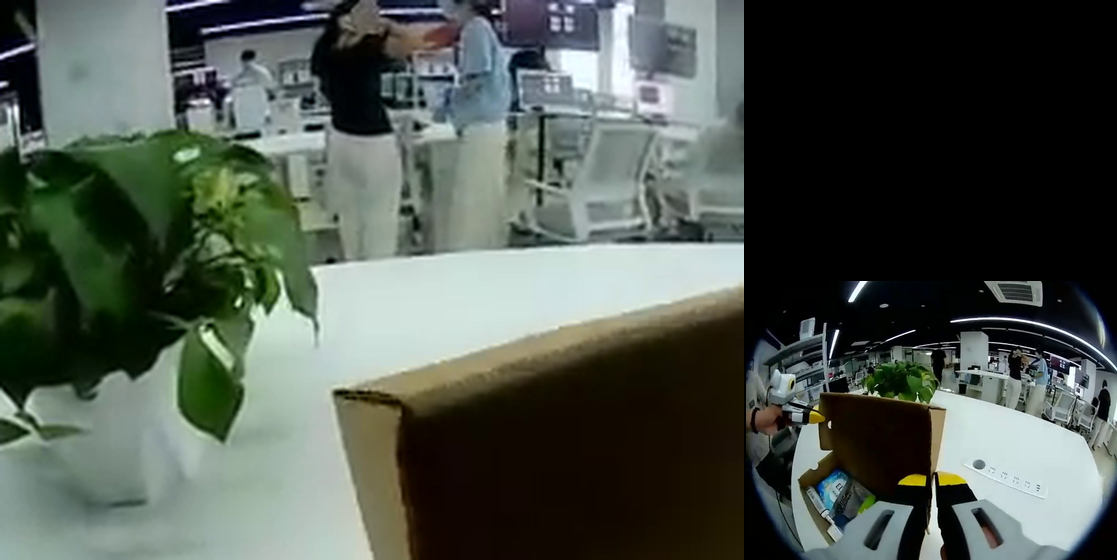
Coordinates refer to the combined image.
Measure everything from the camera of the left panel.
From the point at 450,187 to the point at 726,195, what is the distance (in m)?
1.468

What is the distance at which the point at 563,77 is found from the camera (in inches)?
124.61

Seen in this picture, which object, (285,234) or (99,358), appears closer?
(99,358)

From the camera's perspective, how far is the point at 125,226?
0.334 metres

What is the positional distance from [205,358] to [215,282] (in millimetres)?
84

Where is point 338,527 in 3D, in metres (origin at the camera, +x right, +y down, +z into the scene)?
(-0.027, 0.178, 0.402)

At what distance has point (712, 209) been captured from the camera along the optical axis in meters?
2.744

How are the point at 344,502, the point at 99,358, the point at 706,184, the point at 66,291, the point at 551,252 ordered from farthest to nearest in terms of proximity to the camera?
1. the point at 706,184
2. the point at 551,252
3. the point at 344,502
4. the point at 99,358
5. the point at 66,291

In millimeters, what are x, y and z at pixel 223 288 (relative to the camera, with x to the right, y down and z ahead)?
(-109, 4, 428)

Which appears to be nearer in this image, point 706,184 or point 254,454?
point 254,454

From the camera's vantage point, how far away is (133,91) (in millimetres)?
4967

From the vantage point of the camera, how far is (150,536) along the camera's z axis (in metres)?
0.402

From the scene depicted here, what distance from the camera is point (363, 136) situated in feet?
8.527

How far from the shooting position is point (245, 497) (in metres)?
0.444

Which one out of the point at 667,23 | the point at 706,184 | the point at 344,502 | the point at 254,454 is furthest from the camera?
the point at 667,23

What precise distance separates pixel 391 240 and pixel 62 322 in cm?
252.8

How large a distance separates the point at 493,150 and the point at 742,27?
12.711ft

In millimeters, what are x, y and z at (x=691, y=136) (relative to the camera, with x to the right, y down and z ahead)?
(1713, -852, 2851)

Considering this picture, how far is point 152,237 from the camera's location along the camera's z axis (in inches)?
13.18

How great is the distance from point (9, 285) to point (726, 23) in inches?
248.50

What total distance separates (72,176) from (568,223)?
7.862 ft

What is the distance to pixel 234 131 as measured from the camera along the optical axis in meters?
5.082

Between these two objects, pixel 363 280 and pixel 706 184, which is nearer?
pixel 363 280
